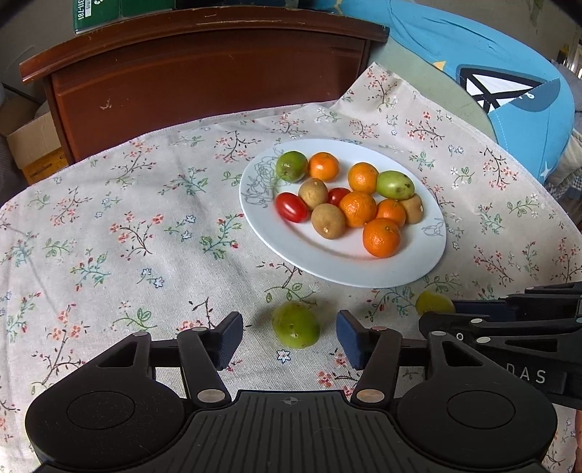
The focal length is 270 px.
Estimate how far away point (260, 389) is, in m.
0.149
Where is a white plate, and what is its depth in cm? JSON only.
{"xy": [342, 260], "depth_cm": 20.6}
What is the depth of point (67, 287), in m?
0.166
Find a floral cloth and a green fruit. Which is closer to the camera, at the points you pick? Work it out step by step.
Floral cloth: at (138, 237), depth ≈ 20.6 cm
Green fruit: at (295, 326), depth ≈ 15.5 cm
Comparison: 15.5 < 20.6
Closer to the camera: green fruit
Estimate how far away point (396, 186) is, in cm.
22.2
